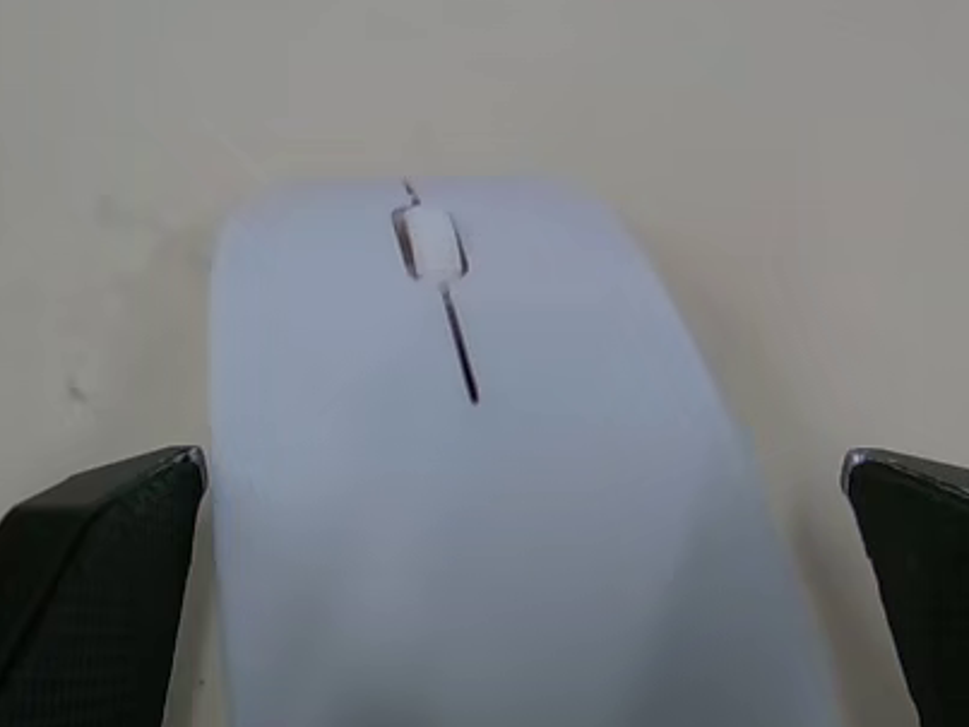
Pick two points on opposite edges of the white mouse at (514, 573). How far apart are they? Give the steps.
Actual size ≈ 5.3 cm
Endpoints: (223, 581), (790, 567)
Apparent size = √((790 − 223)² + (581 − 567)²) = 567 px
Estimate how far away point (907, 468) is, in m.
0.09
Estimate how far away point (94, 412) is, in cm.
11.4
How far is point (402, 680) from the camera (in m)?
0.08
